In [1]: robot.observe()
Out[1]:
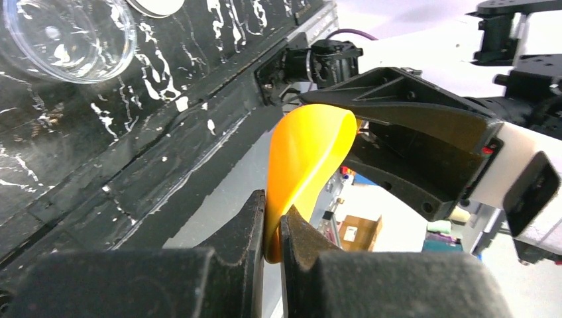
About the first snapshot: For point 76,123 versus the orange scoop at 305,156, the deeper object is point 76,123.
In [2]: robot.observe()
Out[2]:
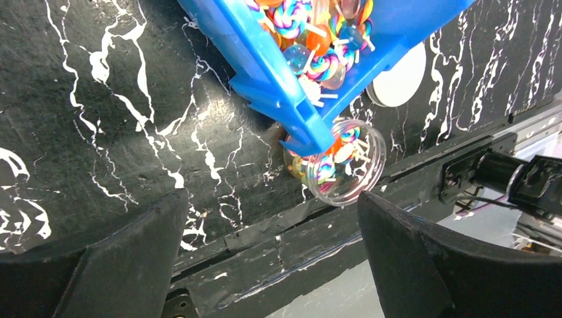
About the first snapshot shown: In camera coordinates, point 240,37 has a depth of 449 mm.
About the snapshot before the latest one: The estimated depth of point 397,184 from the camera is 214 mm.
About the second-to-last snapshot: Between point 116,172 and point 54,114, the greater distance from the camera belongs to point 116,172.
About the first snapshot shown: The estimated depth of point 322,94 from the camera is 219 mm.
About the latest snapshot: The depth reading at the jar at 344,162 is 309 mm.
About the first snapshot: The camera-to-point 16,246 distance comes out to 250 mm.
